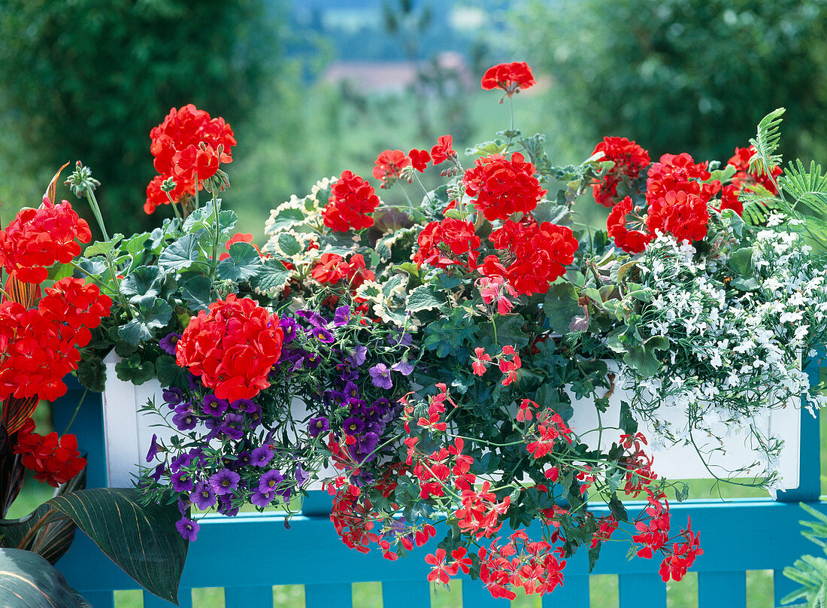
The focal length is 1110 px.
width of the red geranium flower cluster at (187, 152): 0.09 m
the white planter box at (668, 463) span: 0.80 m
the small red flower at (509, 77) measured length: 0.06 m
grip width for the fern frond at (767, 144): 0.03 m
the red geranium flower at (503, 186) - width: 0.09 m
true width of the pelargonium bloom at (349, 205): 0.07 m
